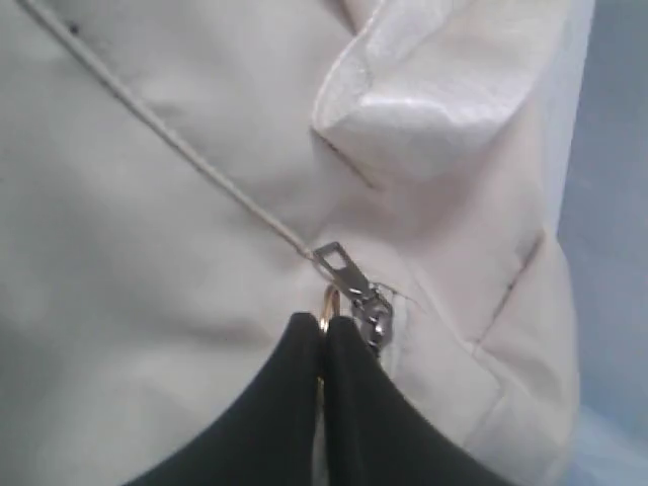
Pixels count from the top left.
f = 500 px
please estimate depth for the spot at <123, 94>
0.11 meters

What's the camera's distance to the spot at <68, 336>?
0.12 meters

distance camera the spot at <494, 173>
0.19 meters

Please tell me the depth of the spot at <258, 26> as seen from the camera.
0.13 meters

